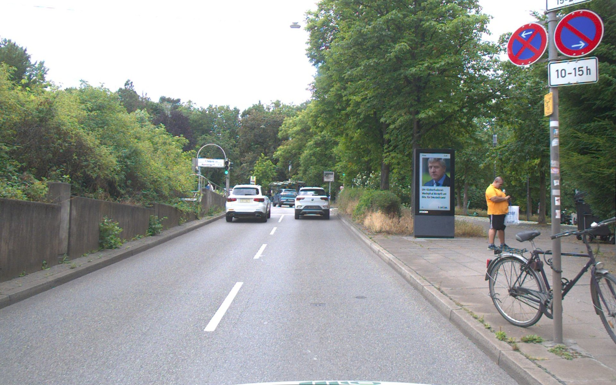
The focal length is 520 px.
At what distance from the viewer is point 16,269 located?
7.80 metres

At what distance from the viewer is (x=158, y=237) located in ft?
48.8

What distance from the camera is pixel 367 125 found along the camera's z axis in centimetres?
2228

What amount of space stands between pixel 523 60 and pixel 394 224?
12.0 m

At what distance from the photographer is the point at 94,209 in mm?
10813

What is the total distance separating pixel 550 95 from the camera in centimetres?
993

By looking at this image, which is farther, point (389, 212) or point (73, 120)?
point (389, 212)

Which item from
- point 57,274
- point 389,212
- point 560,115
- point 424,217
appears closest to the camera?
point 57,274

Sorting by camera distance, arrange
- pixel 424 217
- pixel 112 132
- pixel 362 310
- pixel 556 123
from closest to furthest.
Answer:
pixel 362 310 → pixel 556 123 → pixel 112 132 → pixel 424 217

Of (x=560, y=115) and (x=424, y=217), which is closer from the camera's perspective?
(x=560, y=115)

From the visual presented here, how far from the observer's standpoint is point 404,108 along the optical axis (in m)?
17.1

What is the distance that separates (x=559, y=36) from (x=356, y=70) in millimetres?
12165

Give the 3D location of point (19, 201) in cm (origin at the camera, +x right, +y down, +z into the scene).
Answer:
(-448, 18, 789)

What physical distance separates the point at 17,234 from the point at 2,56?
9.38 feet

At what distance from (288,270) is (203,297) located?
274cm

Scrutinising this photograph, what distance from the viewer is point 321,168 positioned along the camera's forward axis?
55.4m

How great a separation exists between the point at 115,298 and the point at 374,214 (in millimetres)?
12410

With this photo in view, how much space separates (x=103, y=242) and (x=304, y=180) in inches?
1906

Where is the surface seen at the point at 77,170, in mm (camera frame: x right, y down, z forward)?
(-5486, -419, 12086)

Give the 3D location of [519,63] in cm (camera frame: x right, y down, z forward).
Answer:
(206, -120, 519)

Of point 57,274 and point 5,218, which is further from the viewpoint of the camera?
point 57,274

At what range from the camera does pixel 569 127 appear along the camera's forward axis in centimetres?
902

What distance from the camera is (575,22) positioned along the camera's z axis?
455 cm
